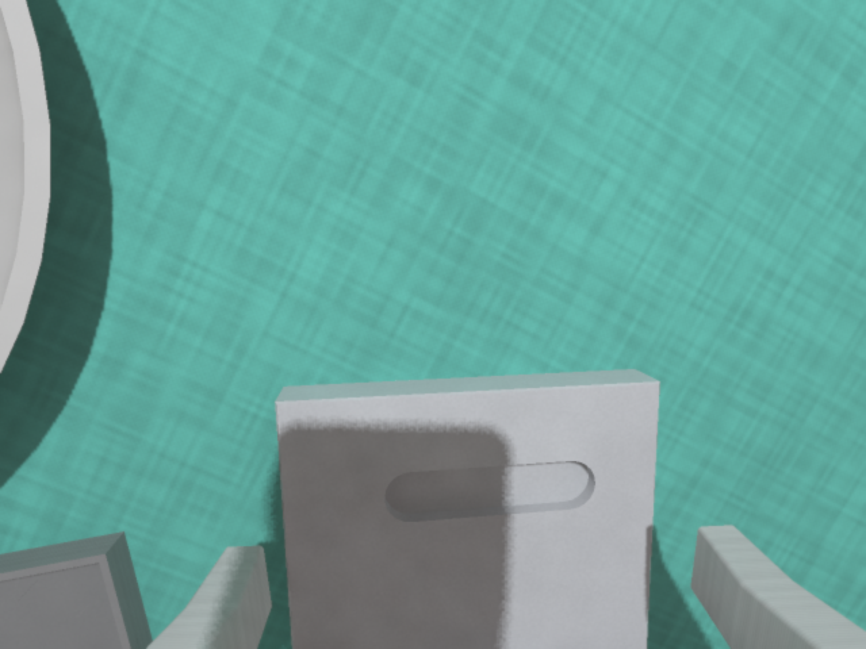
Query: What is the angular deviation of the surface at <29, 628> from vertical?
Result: 90°
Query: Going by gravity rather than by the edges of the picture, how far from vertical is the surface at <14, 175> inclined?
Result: 48°
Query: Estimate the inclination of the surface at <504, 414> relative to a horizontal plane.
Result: 0°
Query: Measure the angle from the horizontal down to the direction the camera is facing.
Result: 79°
